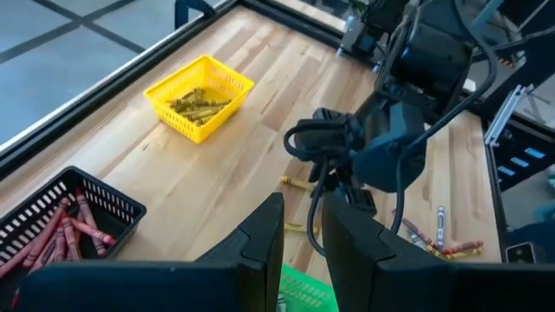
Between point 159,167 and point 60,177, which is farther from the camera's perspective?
point 159,167

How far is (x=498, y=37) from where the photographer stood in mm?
3388

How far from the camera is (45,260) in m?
0.311

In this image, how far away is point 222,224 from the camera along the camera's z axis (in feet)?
1.301

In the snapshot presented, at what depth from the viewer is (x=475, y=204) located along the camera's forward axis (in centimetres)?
54.5

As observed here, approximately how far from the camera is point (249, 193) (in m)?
0.436

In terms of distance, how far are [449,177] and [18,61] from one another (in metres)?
2.145

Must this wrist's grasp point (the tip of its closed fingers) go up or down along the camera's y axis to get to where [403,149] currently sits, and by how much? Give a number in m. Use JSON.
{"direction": "up", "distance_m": 0.027}

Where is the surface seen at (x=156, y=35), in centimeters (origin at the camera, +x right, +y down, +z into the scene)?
(-88.5, -88.3, 201.0)

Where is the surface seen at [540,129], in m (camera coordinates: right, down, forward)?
(0.698, -0.077, 0.742)

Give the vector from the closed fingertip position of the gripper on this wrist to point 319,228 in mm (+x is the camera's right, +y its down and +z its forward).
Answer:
(52, 89, 323)

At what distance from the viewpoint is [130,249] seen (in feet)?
1.143

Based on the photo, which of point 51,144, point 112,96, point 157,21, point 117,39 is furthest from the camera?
point 157,21

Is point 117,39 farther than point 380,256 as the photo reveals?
Yes

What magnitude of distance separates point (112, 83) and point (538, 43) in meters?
0.855

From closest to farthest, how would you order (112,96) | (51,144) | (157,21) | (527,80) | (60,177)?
1. (60,177)
2. (51,144)
3. (112,96)
4. (527,80)
5. (157,21)

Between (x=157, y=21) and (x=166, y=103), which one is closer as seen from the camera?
(x=166, y=103)

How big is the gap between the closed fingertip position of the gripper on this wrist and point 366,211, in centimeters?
25.5

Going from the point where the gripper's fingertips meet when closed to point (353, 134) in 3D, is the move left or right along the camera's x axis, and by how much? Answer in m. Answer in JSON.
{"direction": "right", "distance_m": 0.080}

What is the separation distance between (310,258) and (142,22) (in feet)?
7.470

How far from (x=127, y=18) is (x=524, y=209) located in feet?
9.873

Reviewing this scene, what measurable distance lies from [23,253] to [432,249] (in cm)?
55.5

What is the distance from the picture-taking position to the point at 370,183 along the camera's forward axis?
0.941 ft

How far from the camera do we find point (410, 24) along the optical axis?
0.282 metres

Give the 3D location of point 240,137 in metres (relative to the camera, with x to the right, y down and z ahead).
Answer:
(-0.068, -0.037, 0.498)

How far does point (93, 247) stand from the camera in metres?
0.334

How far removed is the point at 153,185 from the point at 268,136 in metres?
0.213
